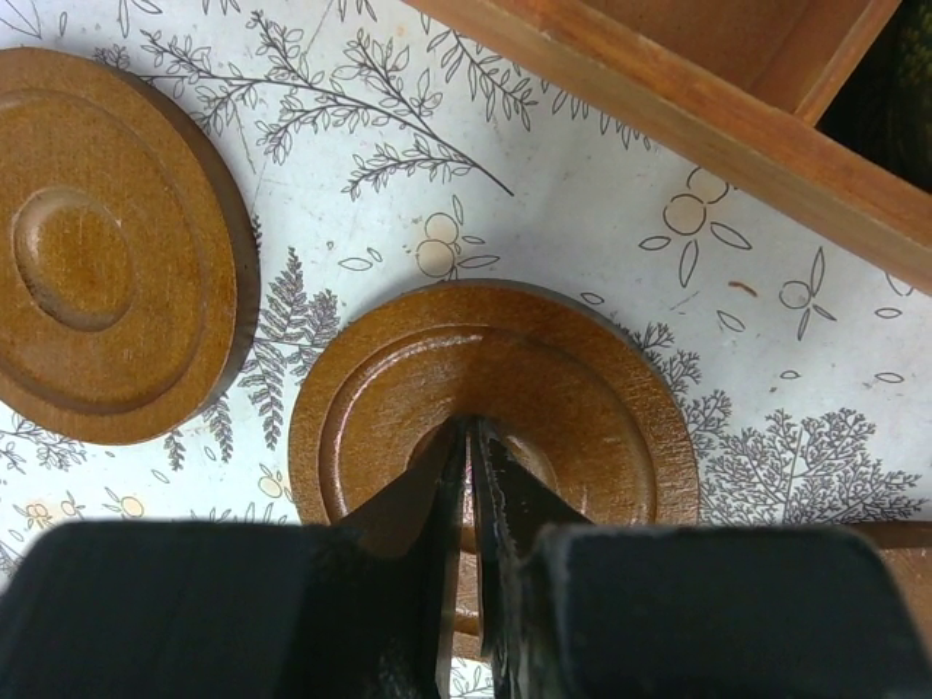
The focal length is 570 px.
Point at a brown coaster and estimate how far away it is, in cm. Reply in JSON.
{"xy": [131, 268], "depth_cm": 16.0}
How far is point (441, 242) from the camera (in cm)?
14.5
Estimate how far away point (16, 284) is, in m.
0.167
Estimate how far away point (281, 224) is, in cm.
15.2
